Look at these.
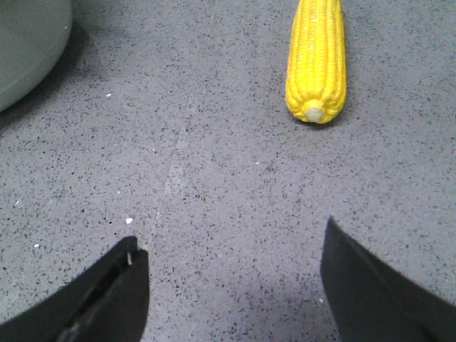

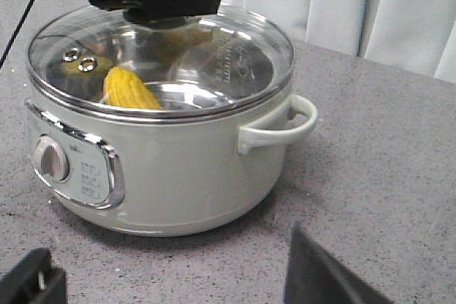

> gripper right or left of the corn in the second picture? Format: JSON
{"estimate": "right"}
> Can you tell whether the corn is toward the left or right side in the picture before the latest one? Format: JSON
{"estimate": "right"}
